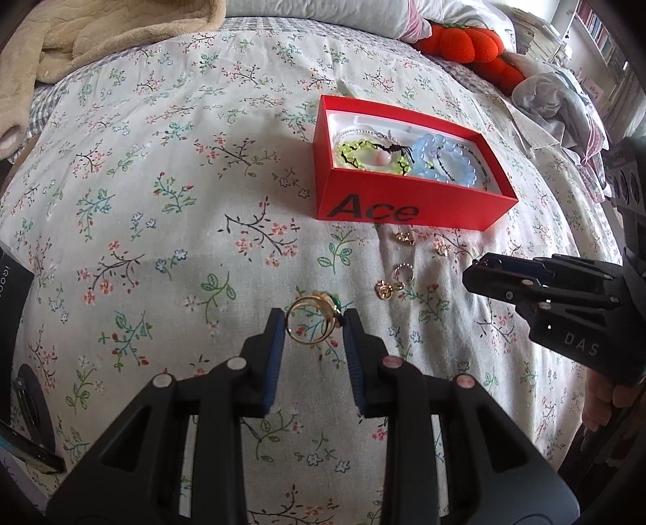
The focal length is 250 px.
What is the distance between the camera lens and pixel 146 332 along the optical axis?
124 mm

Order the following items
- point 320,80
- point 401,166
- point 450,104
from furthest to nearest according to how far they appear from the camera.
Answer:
point 450,104 → point 320,80 → point 401,166

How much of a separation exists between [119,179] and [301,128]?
183 millimetres

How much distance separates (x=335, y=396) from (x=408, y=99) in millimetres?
428

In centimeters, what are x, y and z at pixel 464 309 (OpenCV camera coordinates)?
(12.0, 4.4, 16.7)

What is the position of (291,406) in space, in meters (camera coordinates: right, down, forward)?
(-0.012, 0.088, 0.125)

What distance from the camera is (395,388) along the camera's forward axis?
66 mm

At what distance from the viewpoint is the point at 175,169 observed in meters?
0.183

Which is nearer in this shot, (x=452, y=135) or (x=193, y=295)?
(x=193, y=295)

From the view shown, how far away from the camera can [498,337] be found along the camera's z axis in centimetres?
16.2

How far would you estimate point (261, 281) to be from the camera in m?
0.157

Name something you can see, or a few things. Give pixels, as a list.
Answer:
- green stone (336, 301)

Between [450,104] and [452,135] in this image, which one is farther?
[450,104]

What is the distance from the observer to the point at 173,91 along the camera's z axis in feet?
0.840

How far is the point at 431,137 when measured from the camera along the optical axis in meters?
0.190

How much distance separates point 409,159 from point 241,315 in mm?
171

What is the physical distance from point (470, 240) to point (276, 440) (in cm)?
22.6

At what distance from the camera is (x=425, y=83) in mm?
345
